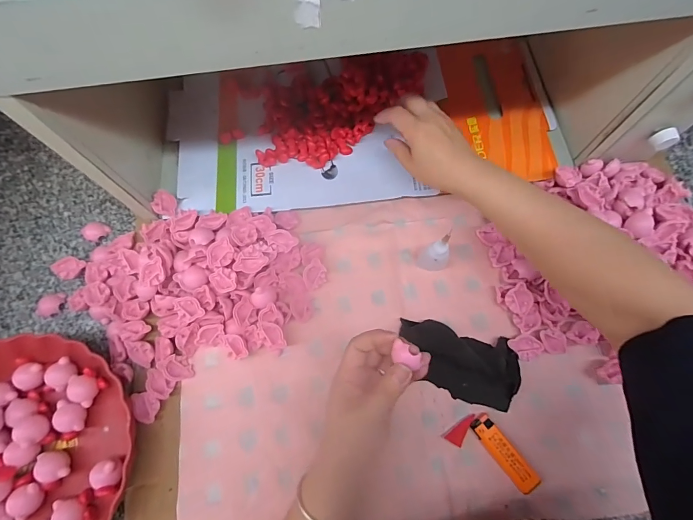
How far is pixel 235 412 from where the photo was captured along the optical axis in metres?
0.379

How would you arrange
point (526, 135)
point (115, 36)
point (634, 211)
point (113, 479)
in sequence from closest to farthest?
point (115, 36) < point (113, 479) < point (634, 211) < point (526, 135)

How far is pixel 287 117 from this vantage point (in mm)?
477

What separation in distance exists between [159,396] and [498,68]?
24.27 inches

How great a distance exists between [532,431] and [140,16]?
49.8 cm

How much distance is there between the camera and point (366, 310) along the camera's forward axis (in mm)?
412

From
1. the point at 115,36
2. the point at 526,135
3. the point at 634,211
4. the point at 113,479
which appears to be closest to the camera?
the point at 115,36

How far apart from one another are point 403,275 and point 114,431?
1.218 feet

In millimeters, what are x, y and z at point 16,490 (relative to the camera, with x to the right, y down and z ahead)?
(-328, 229, 346)

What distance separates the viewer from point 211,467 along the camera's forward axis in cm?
36.4

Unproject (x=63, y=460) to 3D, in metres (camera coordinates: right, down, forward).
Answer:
(-0.299, 0.212, 0.368)

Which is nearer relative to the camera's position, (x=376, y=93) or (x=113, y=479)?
(x=113, y=479)

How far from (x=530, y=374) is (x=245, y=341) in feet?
1.079

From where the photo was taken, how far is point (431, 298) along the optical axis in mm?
424

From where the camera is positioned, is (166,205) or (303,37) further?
(166,205)

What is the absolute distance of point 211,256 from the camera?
0.394 m

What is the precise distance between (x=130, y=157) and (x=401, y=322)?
36.4cm

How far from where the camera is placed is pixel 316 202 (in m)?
0.454

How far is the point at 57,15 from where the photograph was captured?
206mm

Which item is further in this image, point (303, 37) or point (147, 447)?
point (147, 447)

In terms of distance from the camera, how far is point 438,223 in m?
0.445

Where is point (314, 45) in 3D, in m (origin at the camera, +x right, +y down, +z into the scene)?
(-0.023, -0.152, 0.246)

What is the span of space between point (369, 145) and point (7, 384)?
503 mm
